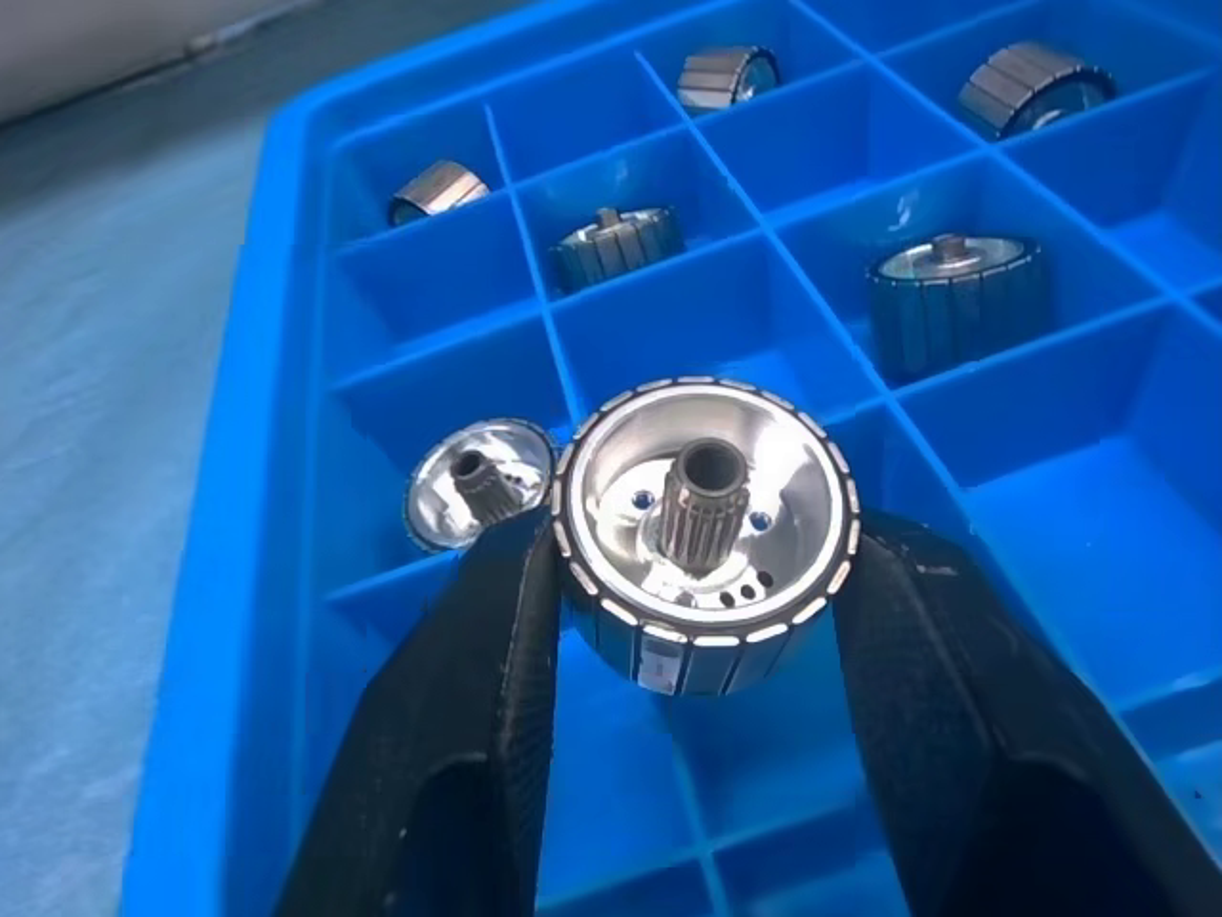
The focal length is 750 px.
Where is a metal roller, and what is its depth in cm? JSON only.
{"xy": [703, 526], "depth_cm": 9.3}
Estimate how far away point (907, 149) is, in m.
0.192
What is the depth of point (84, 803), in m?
0.168
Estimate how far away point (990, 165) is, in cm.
16.2
